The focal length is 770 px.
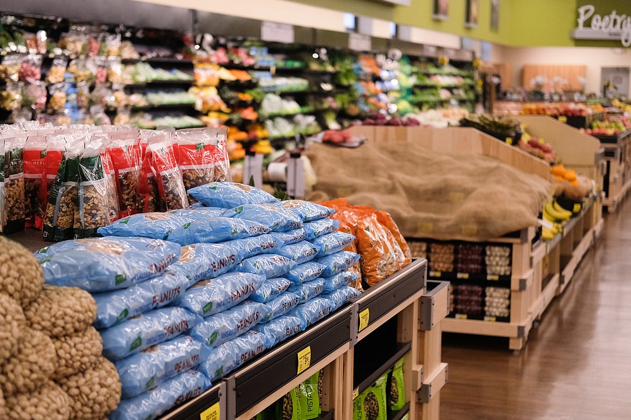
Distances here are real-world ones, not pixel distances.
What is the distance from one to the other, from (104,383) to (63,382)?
71 mm

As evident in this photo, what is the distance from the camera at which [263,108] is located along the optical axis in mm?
8698

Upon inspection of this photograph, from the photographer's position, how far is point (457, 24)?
16539 mm

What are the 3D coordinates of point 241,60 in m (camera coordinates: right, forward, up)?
(-0.78, 8.14, 1.58)

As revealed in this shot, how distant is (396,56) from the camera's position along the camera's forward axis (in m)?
12.4

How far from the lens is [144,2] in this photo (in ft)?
20.6

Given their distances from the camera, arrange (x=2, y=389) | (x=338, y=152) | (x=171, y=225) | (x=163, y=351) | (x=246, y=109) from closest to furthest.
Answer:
1. (x=2, y=389)
2. (x=163, y=351)
3. (x=171, y=225)
4. (x=338, y=152)
5. (x=246, y=109)

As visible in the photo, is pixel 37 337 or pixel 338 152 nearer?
pixel 37 337

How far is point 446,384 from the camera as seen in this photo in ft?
14.9

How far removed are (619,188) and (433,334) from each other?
956 centimetres

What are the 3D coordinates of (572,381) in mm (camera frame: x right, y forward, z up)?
(1518, 4578, -1011)

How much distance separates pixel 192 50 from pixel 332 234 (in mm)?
5312

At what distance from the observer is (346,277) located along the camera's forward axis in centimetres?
231

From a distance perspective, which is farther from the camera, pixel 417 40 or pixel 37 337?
pixel 417 40

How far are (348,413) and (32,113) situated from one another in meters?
3.77

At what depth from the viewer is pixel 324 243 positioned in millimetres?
2248

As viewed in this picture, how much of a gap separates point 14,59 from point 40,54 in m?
0.32

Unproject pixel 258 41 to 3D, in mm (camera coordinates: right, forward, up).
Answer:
(-633, 8626, 1881)

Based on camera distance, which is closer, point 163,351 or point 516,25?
point 163,351

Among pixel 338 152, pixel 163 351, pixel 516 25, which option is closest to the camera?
pixel 163 351

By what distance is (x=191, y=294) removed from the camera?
1614 mm

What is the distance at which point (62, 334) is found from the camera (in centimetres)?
125

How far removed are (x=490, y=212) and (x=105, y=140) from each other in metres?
3.41
